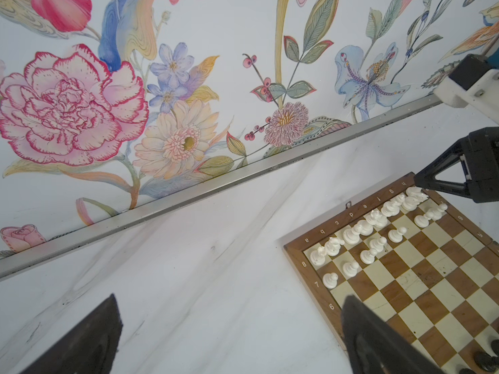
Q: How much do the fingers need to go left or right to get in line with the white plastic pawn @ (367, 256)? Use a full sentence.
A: The lateral offset of the white plastic pawn @ (367, 256) from the gripper fingertips is 17.4 cm right.
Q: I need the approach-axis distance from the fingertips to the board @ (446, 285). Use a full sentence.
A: The along-axis distance from the fingertips to the board @ (446, 285) works out to 12.1 cm.
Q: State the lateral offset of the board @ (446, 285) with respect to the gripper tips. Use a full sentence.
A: The lateral move that lines the hand up with the board @ (446, 285) is 25.4 cm right.
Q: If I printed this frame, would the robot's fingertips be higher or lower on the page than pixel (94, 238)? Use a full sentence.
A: In the frame, the robot's fingertips appear lower than pixel (94, 238).
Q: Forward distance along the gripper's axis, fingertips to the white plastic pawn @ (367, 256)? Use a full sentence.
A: The forward offset of the white plastic pawn @ (367, 256) from the gripper's fingertips along the gripper's axis is 15.1 cm.
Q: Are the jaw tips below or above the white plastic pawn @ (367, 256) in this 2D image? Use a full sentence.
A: In the 2D image, the jaw tips are below the white plastic pawn @ (367, 256).
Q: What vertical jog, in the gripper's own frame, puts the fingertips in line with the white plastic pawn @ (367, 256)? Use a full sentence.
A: In the gripper's frame, the vertical correction needed to align with the white plastic pawn @ (367, 256) is 11.8 cm down.
